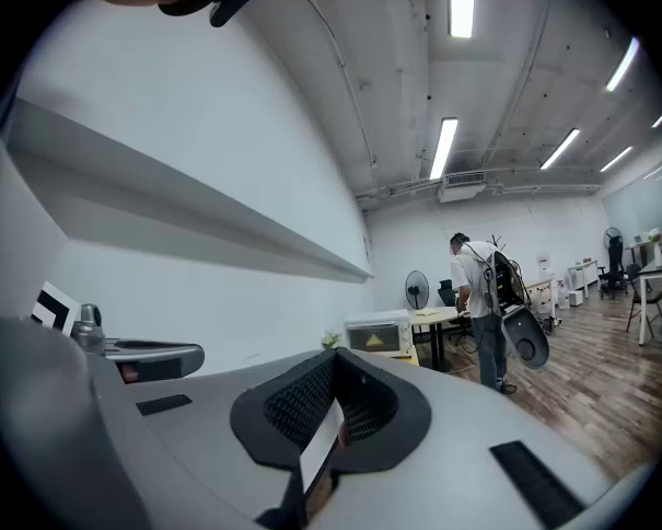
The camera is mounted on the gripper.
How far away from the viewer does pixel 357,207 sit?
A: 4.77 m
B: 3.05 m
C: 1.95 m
B
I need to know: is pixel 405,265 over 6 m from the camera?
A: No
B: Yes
A
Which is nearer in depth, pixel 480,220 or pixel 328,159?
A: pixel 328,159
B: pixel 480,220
A
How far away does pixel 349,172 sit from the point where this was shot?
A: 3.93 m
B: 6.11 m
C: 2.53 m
C
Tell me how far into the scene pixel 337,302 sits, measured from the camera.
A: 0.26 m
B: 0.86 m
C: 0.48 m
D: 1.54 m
D
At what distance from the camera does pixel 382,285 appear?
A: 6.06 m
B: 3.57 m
B
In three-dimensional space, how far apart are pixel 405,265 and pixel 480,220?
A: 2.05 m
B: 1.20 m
A
